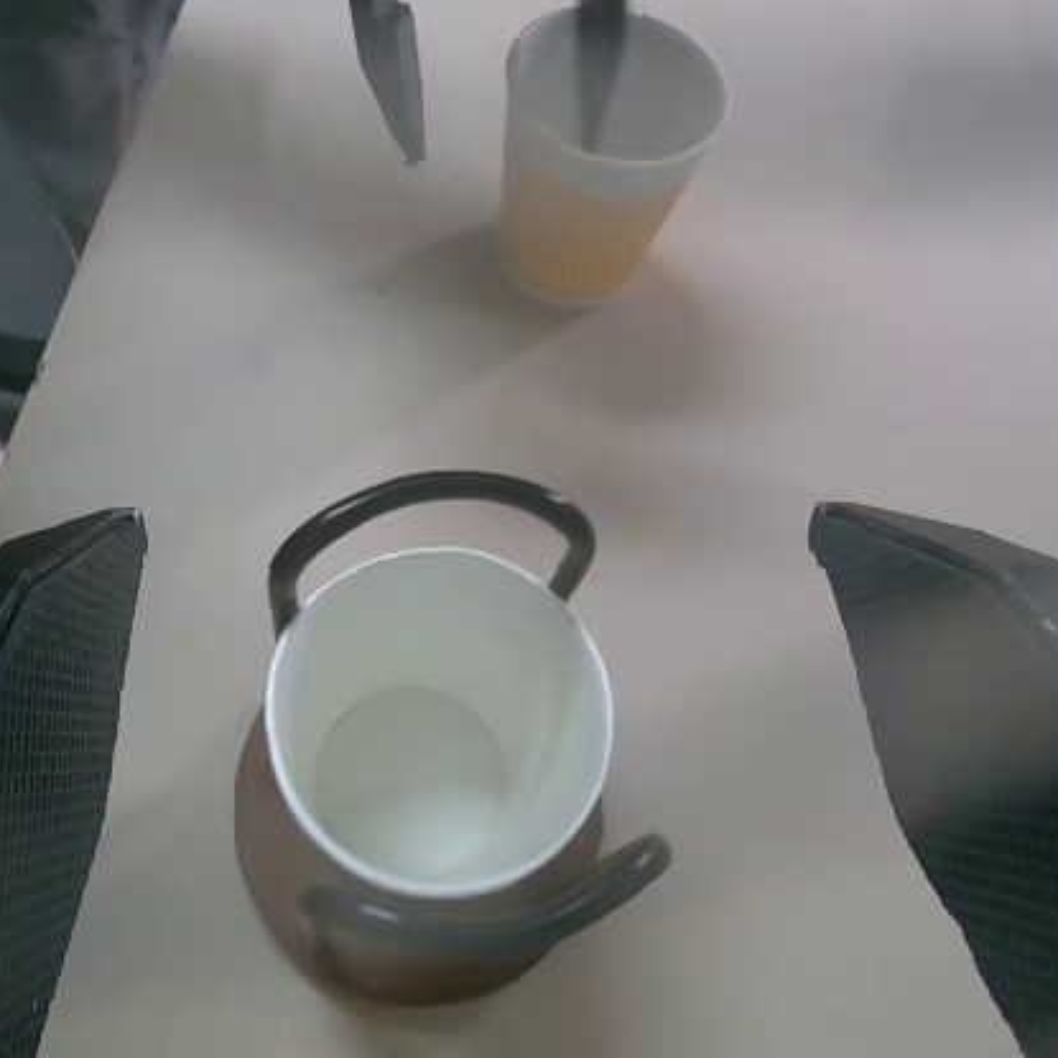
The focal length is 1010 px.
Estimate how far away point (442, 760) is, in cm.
29.3
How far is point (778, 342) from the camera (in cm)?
37.9
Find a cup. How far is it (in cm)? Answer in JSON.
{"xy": [582, 205], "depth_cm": 33.2}
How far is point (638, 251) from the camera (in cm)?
35.8
